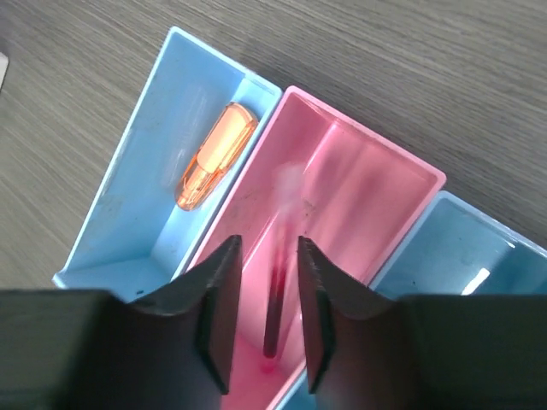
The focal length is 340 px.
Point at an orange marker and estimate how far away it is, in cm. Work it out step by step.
Pixel: (214, 157)
Endpoints: (199, 148), (229, 168)
Apparent size = sqrt((229 - 199)^2 + (168 - 148)^2) = 36 px
Real size: about 2.4 cm
Depth = focal length * real size / apparent size = 340 * 2.4 / 36 = 22.7 cm
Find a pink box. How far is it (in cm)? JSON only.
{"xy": [376, 196], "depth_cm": 19.6}
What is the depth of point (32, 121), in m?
0.32
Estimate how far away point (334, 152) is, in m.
0.20
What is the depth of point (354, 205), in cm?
20.2
